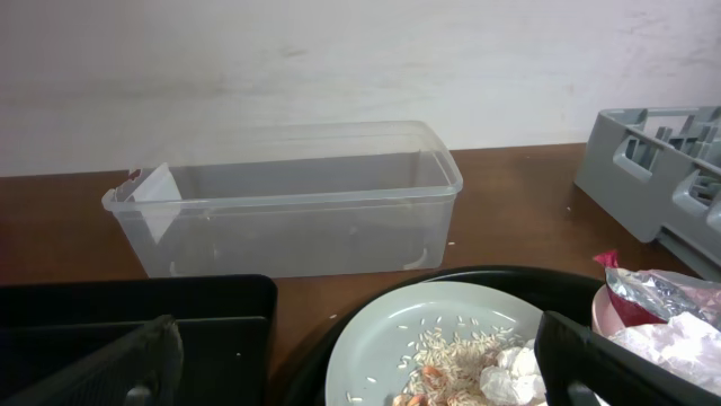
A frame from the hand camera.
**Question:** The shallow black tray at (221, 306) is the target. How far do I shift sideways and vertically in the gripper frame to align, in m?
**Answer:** left: 0.12; down: 0.14

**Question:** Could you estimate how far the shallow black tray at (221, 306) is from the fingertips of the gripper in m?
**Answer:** 0.25

